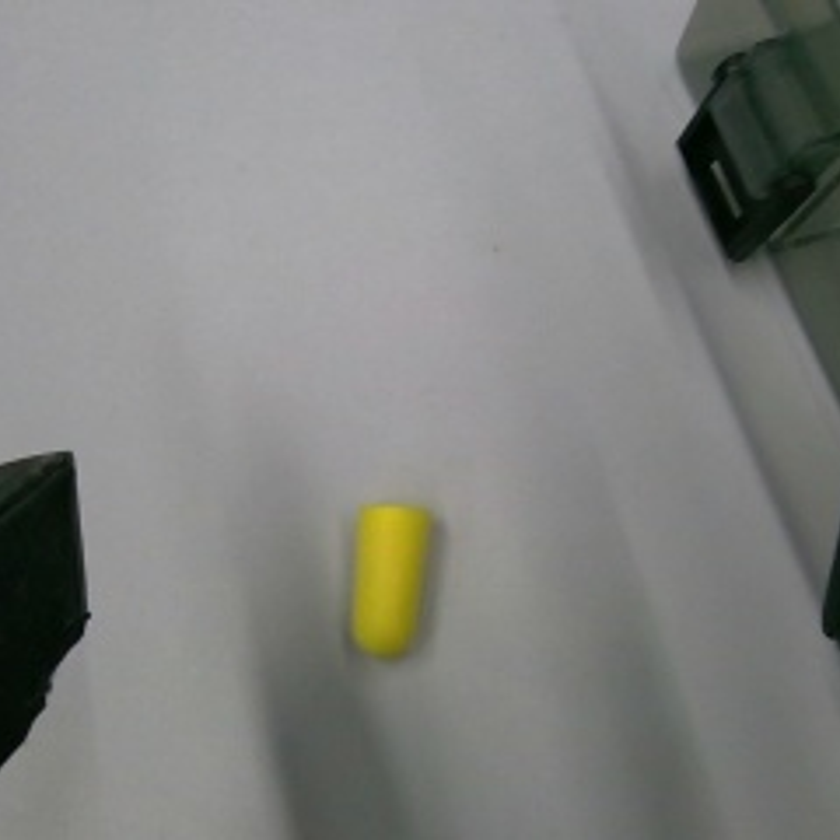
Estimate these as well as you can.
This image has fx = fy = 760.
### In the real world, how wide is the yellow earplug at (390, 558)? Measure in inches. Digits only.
0.4

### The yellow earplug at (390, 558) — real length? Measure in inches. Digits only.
0.9

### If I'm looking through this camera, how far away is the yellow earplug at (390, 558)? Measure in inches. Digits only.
4.8

